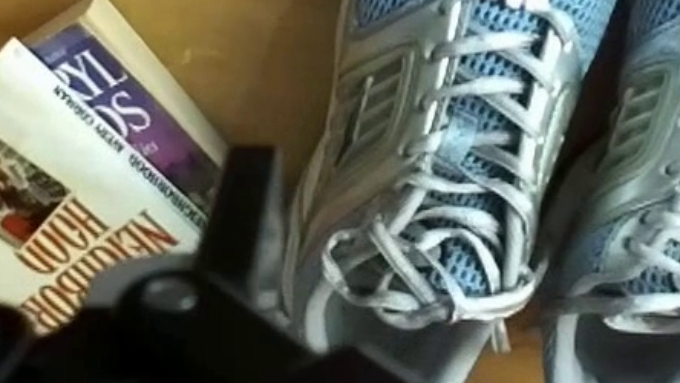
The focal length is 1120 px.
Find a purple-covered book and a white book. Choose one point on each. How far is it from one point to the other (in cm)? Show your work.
Purple-covered book: pixel (94, 72), depth: about 48.3 cm
White book: pixel (13, 180), depth: about 49.7 cm
Gap in the image plane: about 6.2 cm
Depth gap = 49.7 - 48.3 = 1.4 cm
Distance = sqrt(gap in the image plane^2 + depth gap^2) = sqrt(6.2^2 + 1.4^2) = 6.4 cm
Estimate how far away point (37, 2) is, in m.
0.50
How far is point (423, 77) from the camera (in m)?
0.41
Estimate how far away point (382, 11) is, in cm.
42.4
